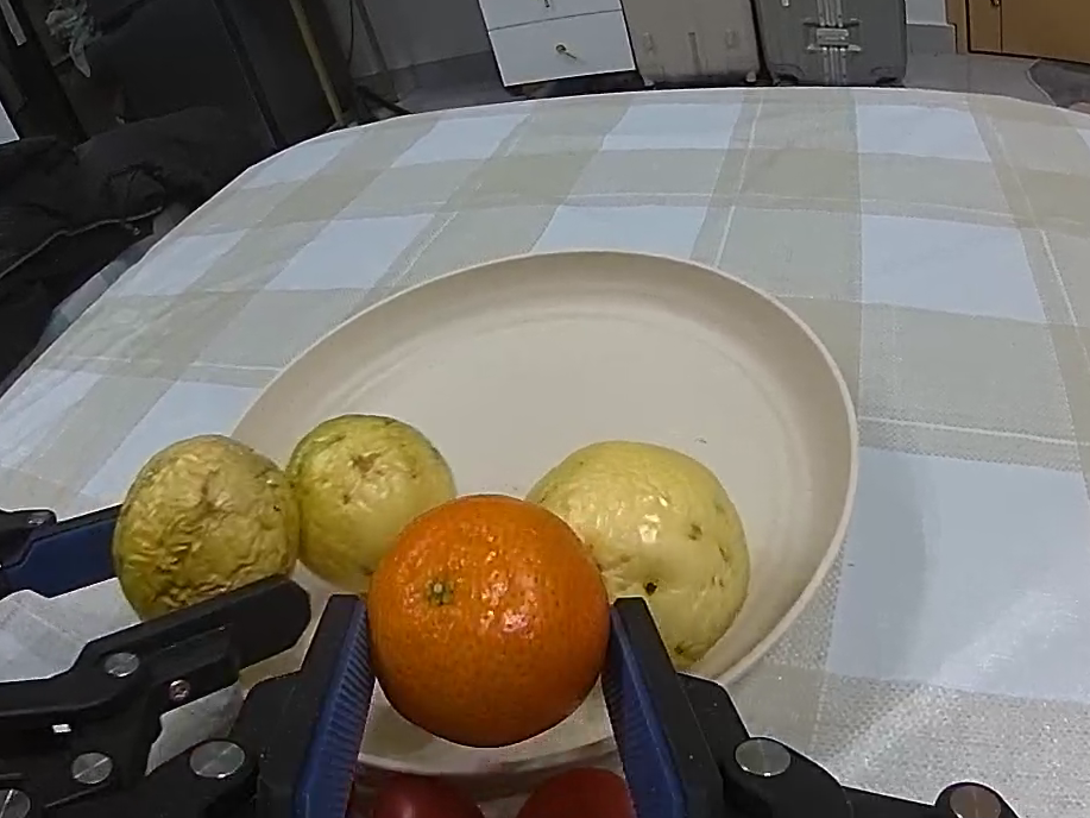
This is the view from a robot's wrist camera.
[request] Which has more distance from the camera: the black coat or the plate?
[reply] I think the black coat.
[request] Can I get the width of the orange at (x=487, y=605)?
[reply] About 3.7 cm, judging by the image.
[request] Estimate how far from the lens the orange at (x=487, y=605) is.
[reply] Depth: 10.7 cm.
